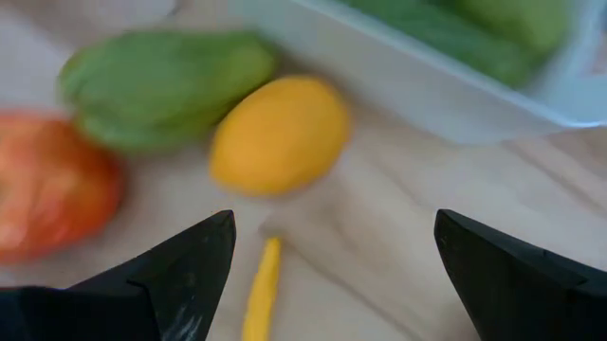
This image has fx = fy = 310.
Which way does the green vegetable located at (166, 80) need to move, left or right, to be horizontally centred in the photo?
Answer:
right
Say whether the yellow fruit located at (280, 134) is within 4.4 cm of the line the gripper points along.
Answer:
yes
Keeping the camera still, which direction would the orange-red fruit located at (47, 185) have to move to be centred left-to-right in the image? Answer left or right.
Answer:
right
